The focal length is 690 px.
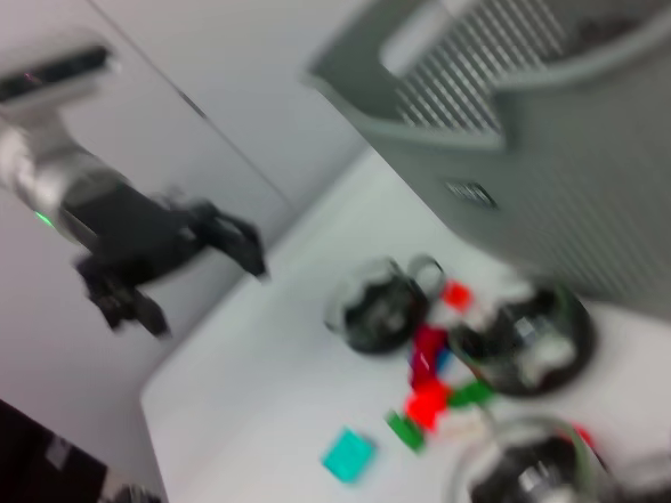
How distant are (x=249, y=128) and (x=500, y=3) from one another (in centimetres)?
37.0

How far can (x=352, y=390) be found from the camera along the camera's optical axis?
0.495m

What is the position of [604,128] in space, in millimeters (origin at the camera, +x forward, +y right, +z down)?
(291, 113, -52)

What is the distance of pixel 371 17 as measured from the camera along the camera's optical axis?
56.0 centimetres

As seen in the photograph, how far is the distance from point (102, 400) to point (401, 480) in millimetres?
582

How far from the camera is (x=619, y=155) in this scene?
30.0 cm

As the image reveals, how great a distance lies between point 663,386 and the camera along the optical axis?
338 millimetres

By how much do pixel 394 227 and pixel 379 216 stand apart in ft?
0.112

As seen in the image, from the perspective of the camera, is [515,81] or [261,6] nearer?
[515,81]

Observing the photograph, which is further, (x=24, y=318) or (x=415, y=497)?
(x=24, y=318)

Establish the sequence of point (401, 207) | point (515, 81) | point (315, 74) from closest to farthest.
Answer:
point (515, 81) → point (315, 74) → point (401, 207)

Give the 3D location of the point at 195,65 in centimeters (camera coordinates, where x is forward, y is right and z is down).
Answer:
(81.5, -16.4, -21.8)

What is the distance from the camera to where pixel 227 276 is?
82.3 cm

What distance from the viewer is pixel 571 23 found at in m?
0.569

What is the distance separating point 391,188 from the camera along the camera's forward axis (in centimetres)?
63.9

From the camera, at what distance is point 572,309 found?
393 mm

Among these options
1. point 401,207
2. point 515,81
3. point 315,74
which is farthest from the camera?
point 401,207

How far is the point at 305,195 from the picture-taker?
86.4 centimetres

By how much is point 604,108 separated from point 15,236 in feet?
2.267

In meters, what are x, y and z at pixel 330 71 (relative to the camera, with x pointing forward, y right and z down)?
(0.544, -0.004, -0.142)

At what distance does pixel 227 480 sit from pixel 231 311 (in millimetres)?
213

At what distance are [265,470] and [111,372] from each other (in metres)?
0.435

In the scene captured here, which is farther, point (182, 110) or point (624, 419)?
point (182, 110)
